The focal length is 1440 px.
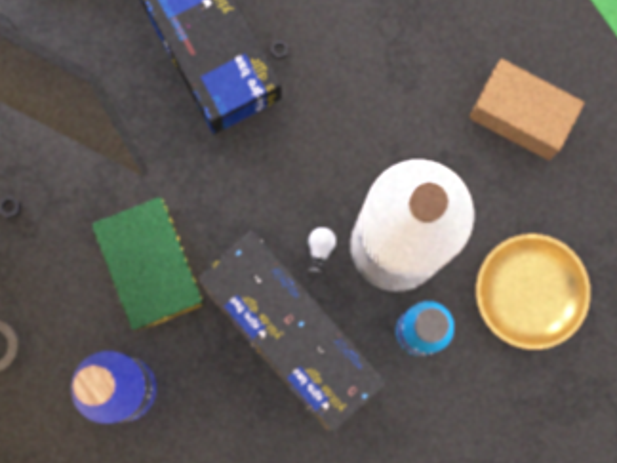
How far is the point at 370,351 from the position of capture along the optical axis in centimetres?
138.4

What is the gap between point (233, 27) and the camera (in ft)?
4.42

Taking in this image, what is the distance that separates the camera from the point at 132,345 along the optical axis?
138.0 cm

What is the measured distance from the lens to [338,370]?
1174 millimetres

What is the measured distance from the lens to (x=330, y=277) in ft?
4.57

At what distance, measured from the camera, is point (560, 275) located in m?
1.39

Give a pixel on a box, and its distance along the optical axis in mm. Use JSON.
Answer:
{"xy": [292, 332], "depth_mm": 1177}

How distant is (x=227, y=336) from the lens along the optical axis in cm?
138.3

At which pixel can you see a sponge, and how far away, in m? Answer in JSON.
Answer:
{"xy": [147, 263], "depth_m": 1.352}

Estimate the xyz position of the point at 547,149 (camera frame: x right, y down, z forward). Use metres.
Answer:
(0.230, -0.079, 1.374)

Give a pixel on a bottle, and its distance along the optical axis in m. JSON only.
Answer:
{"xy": [412, 225], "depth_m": 1.116}

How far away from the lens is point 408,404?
1.38 m

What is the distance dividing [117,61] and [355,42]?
0.23 meters

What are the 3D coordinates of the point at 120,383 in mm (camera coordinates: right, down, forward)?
(-154, 125, 1200)
